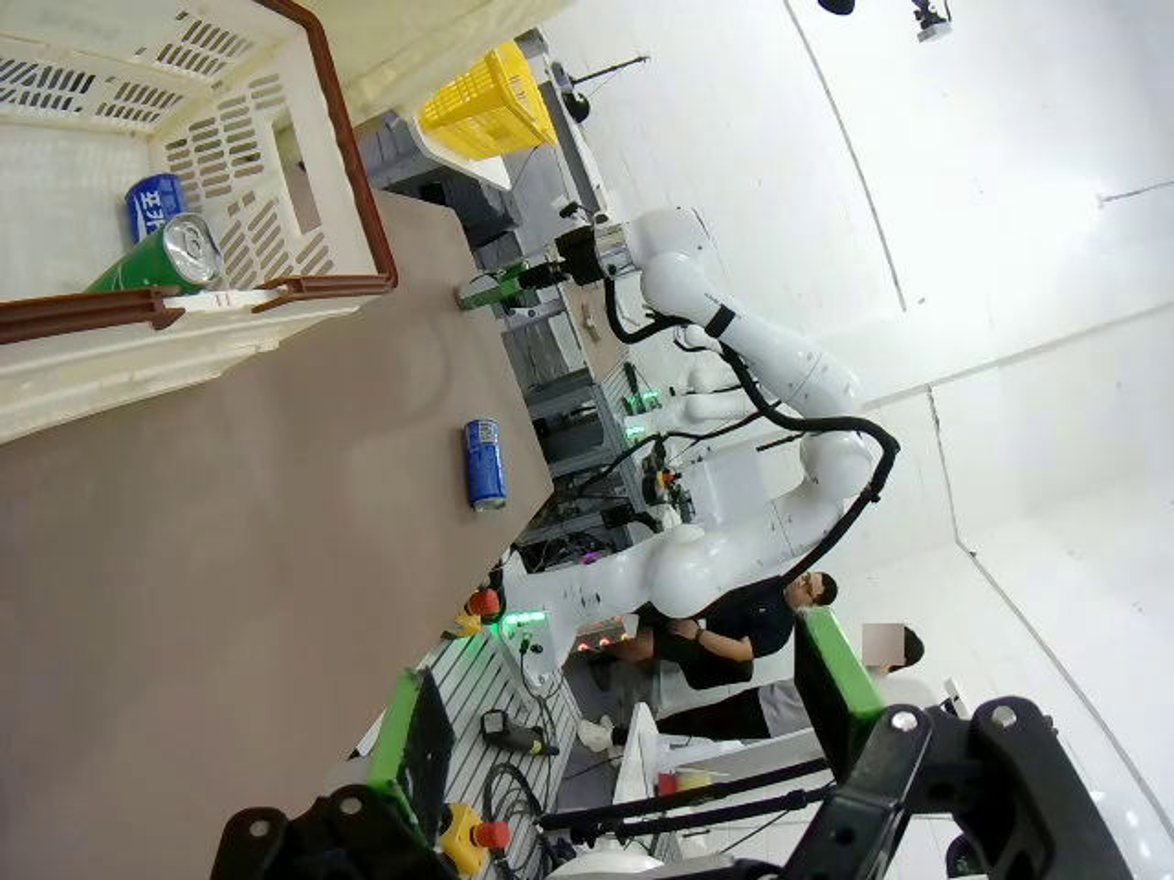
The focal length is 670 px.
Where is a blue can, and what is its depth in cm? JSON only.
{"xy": [156, 200], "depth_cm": 42.9}
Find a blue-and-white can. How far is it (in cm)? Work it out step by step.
Location: (483, 461)
Edge pixels: (478, 418), (489, 506)
Apparent span = sqrt((489 - 478)**2 + (506 - 418)**2) = 89 px
Physical span ~ 13.6 cm
Distance from the camera = focal length * physical span / apparent span = 670 * 13.6 / 89 = 102.4 cm
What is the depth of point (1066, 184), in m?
3.681
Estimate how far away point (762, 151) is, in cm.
422.9
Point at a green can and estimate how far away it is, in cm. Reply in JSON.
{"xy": [156, 259], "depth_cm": 32.9}
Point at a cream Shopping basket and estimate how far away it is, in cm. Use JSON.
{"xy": [347, 186], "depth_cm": 44.9}
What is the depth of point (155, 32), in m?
0.329
